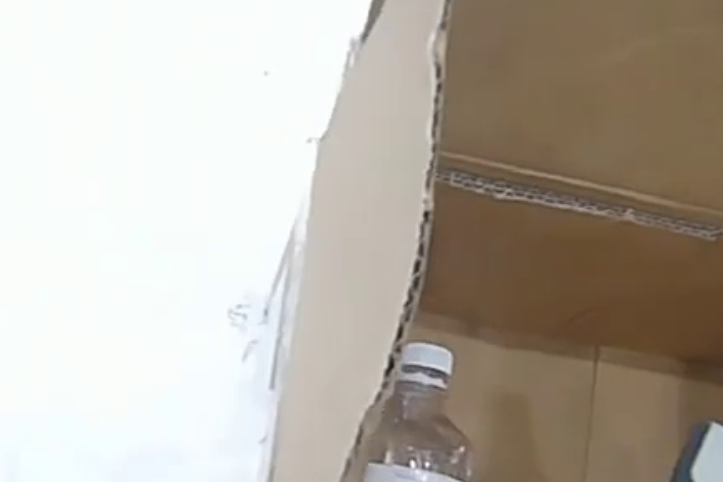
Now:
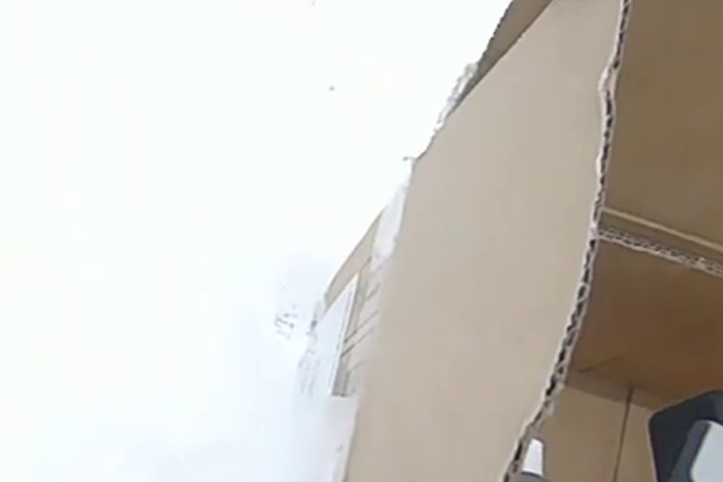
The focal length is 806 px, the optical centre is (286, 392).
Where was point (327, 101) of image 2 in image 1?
[261, 87]
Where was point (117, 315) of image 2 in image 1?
[69, 324]
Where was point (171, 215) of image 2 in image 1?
[114, 218]
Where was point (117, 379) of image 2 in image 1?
[74, 387]
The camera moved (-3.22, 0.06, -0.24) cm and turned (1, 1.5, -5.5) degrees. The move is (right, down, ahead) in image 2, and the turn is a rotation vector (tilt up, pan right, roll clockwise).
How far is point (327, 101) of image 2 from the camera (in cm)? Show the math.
Same point in image 1: (261, 87)
Lens distortion: small
With the camera's turn undone = (261, 87) rotated by (-1, -1.5, 5.5) degrees = (269, 101)
Disparity in x = 269 - 327 = -58 px
Pixels from centre = 269 - 286 = -17 px
Depth = (focal length * move right - pixels from centre * move ahead) / disparity = (806 * (-3.22) - (-17) * (-0.24)) / (-58) = (-2595.32 - 4.08) / (-58) = -2599.4 / (-58) = 44.8 cm
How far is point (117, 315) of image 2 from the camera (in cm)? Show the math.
Same point in image 1: (69, 324)
Lens distortion: small
With the camera's turn undone = (69, 324) rotated by (-1, -1.5, 5.5) degrees = (54, 316)
Disparity in x = 54 - 117 = -63 px
Pixels from centre = 54 - 286 = -232 px
Depth = (focal length * move right - pixels from centre * move ahead) / disparity = (806 * (-3.22) - (-232) * (-0.24)) / (-63) = (-2595.32 - 55.68) / (-63) = -2651 / (-63) = 42.1 cm
